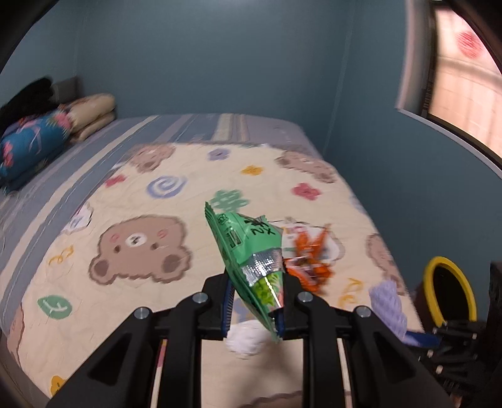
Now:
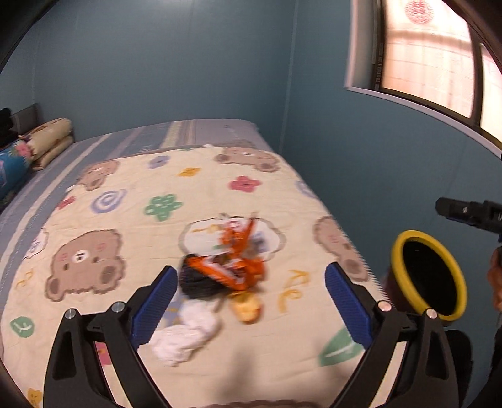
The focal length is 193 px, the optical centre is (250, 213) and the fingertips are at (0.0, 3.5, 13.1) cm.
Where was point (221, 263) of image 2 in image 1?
[299, 266]
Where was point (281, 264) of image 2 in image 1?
[341, 272]
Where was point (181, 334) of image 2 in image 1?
[257, 328]
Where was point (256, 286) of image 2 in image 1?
[320, 288]
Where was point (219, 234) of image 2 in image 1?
[289, 238]
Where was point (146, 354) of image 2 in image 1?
[216, 348]
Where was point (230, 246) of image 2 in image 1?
[308, 251]
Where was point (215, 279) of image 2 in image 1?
[296, 280]
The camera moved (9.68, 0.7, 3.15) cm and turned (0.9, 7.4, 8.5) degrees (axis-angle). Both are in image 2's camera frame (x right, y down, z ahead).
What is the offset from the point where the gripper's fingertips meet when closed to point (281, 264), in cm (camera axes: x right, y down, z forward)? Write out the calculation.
Same point in image 1: (341, 272)
Lens distortion: too large to triangulate
Depth by eye ≈ 33.1 cm
Right of the camera ≈ 5.5 cm
Down from the camera ≈ 9.1 cm
From the fingertips = (right, down, depth) - fingertips = (5.5, 9.1, 33.1) - (0.0, 3.5, 13.1) = (5.5, 5.6, 20.0) cm
Would the fingertips close on that exact spot? no
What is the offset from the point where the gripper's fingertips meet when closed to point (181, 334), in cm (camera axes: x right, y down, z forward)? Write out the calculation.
Same point in image 1: (257, 328)
Lens distortion: too large to triangulate
Depth by eye ≈ 20.6 cm
Right of the camera ≈ -9.2 cm
Down from the camera ≈ 16.0 cm
From the fingertips = (right, down, depth) - fingertips = (-9.2, 16.0, 20.6) - (0.0, 3.5, 13.1) = (-9.2, 12.5, 7.5) cm
Would the fingertips close on that exact spot? no
